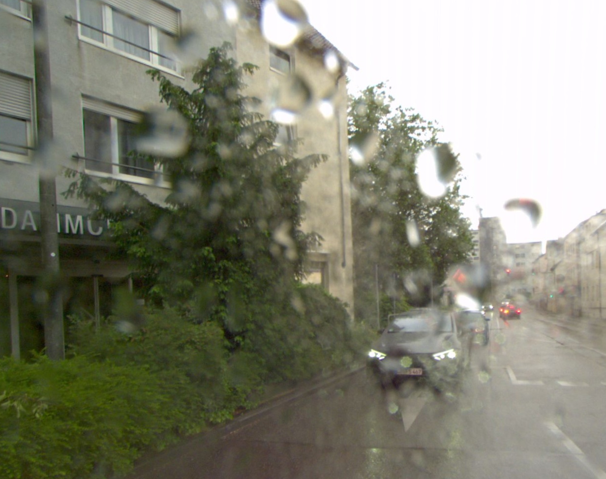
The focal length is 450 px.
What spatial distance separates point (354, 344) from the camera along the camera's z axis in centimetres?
1157

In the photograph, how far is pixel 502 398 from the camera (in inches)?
293

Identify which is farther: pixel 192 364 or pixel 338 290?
pixel 338 290

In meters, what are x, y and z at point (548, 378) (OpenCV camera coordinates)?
(5.72, 3.17, 9.35)

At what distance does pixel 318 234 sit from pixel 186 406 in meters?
12.6

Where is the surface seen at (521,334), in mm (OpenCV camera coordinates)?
(12574, 5300, 23653)

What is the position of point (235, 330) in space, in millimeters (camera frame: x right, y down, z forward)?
(-948, 1381, 6737)

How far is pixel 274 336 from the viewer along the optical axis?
726 centimetres

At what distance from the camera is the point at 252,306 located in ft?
23.4

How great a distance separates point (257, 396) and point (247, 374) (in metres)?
0.44

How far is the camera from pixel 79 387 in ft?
15.0

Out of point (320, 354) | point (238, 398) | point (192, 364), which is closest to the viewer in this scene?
point (192, 364)

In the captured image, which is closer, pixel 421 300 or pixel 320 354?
pixel 320 354

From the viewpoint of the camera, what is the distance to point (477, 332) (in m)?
17.5

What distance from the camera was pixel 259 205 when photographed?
7375mm

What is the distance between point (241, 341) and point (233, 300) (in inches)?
25.8

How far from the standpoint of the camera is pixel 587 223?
40.6m

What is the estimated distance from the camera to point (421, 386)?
810cm

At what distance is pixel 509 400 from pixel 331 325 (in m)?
4.57

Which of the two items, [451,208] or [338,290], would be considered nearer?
[338,290]

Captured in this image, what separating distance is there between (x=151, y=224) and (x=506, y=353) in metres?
12.4

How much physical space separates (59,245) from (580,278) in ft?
163

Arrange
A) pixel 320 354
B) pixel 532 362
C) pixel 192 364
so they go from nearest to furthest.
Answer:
pixel 192 364 → pixel 320 354 → pixel 532 362
